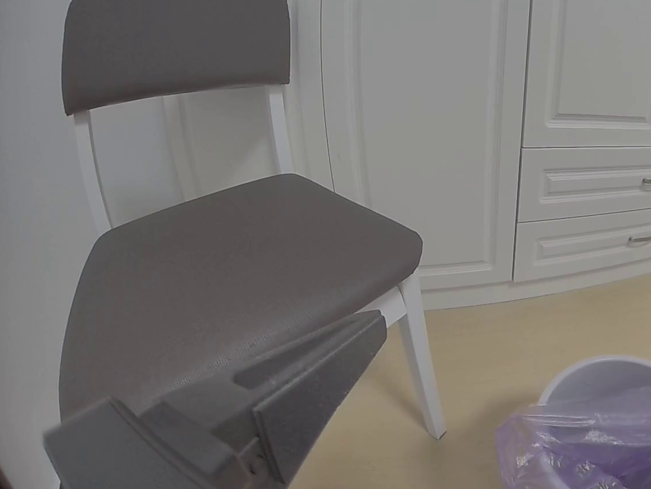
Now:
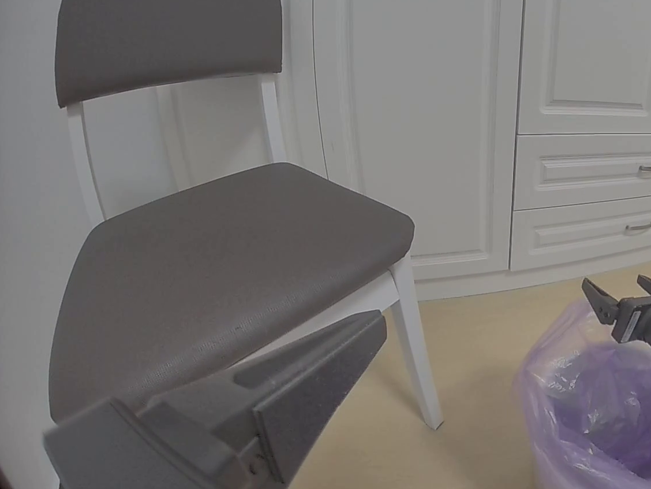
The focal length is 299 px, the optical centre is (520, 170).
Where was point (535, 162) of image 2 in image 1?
[539, 175]
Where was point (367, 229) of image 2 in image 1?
[376, 245]
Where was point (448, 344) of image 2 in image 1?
[451, 354]
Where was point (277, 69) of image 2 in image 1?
[284, 80]
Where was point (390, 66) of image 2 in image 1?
[397, 79]
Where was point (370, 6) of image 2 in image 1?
[378, 19]
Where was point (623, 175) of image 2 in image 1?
[626, 187]
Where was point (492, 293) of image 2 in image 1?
[495, 304]
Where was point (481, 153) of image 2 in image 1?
[486, 166]
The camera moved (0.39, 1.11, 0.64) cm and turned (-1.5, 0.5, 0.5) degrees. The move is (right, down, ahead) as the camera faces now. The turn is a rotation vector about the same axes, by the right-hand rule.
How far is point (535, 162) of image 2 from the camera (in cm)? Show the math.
Match in image 1: (539, 175)
Lens distortion: small
Without the rotation = (539, 175) rotated by (1.5, -0.5, -0.5) degrees = (536, 167)
Disparity in y = 167 - 162 = 5 px, too small to triangulate
Depth: about 67.6 cm
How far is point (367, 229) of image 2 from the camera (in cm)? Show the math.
Match in image 1: (376, 245)
Lens distortion: too large to triangulate
Depth: about 27.7 cm
